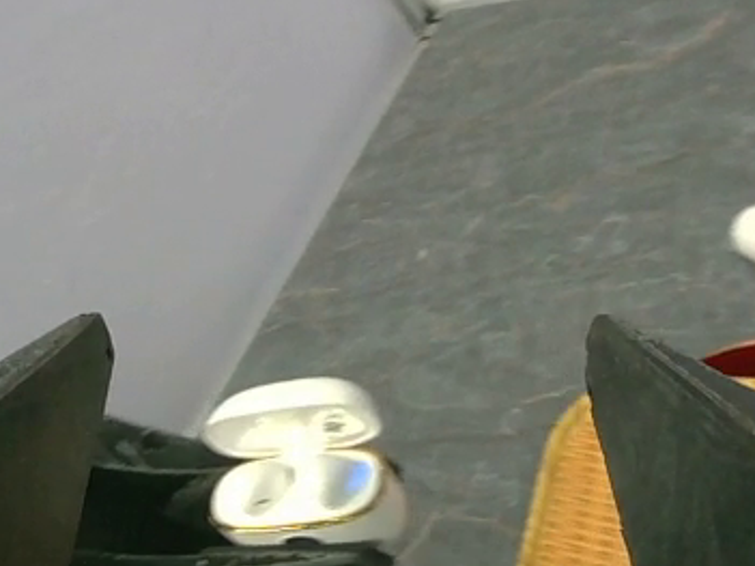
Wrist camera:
With respect to the fingers, the charging case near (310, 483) is located on the left.
The approach-axis offset between the TCP and the charging case is 1.4 cm.
